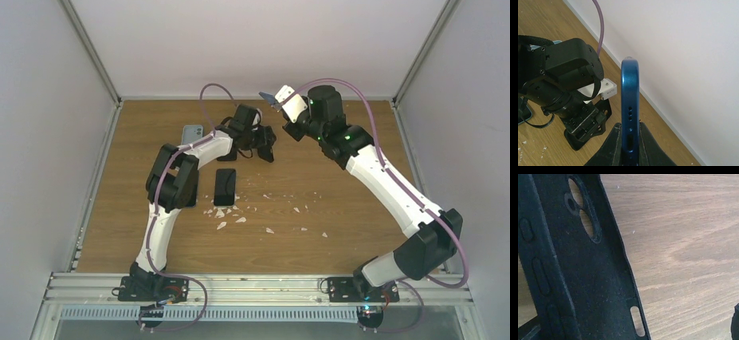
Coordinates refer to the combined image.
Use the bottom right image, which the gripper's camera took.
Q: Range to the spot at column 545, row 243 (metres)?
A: 0.068 m.
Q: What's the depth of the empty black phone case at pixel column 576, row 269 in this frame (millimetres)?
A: 93 mm.
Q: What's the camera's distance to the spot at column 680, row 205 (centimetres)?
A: 17.4 cm.
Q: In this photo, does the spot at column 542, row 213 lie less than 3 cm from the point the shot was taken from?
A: No.
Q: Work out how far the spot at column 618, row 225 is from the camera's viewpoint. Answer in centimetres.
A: 15.0 cm.
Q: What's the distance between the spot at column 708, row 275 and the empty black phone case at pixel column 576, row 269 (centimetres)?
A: 12.2 cm.
